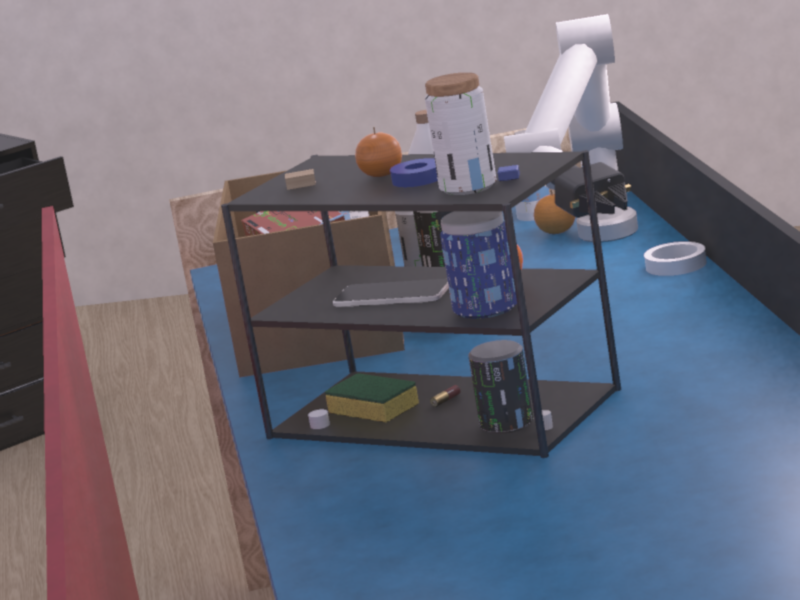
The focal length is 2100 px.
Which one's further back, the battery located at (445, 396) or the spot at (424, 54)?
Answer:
spot at (424, 54)
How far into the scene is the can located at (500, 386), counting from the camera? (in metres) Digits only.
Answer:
2.81
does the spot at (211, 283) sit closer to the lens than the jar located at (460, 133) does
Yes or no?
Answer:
No
